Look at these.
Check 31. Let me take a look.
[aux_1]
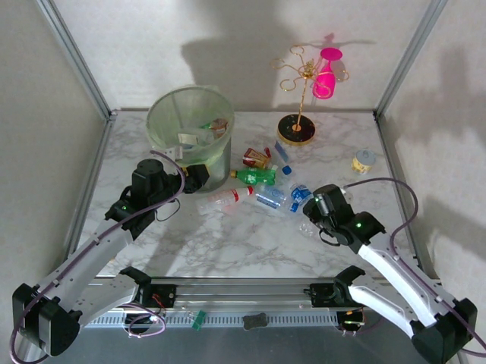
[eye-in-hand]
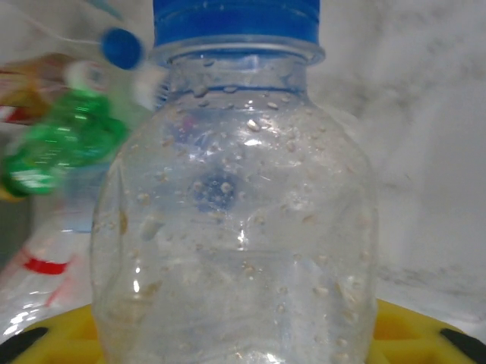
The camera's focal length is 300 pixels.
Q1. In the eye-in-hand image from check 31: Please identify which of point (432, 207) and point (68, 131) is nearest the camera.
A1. point (432, 207)

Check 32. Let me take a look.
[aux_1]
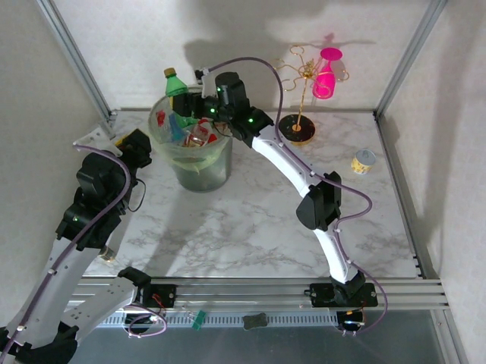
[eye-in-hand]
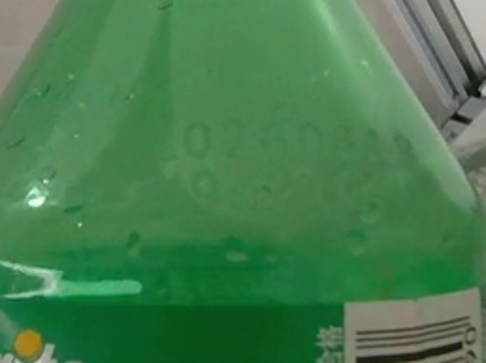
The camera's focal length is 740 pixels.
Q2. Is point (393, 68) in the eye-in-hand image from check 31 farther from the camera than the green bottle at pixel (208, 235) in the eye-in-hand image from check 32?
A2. Yes

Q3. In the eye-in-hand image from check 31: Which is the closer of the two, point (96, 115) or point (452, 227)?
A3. point (452, 227)

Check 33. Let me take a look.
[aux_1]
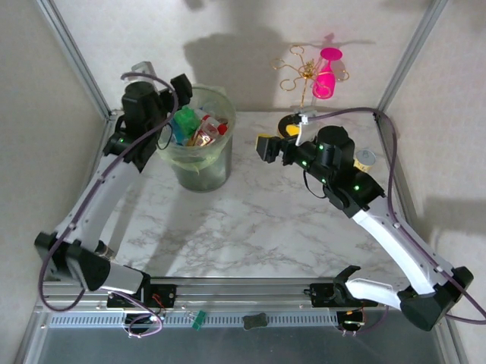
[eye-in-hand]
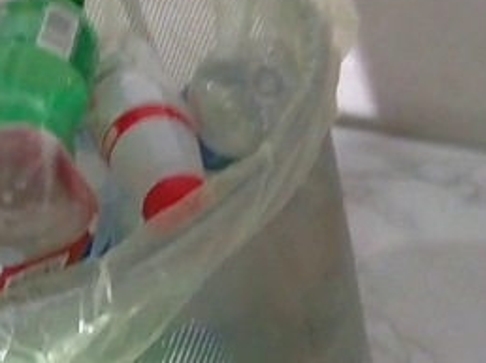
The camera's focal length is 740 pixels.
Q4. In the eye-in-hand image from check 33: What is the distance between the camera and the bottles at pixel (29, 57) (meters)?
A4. 0.340

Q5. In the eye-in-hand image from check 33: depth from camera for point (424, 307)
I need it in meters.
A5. 0.557

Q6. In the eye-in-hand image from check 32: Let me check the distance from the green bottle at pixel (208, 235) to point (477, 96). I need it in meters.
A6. 0.664

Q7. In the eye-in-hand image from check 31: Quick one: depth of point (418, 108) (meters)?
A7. 0.183

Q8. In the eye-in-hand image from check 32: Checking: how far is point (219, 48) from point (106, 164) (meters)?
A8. 0.015

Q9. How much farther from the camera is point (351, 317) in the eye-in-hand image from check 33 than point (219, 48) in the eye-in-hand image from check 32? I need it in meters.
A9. 0.336

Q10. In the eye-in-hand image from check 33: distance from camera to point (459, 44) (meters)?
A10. 0.615

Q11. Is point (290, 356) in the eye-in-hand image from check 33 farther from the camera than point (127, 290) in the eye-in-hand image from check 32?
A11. Yes

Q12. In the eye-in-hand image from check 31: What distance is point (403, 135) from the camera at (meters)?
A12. 0.186

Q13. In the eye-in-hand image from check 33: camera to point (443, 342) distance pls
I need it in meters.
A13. 0.531

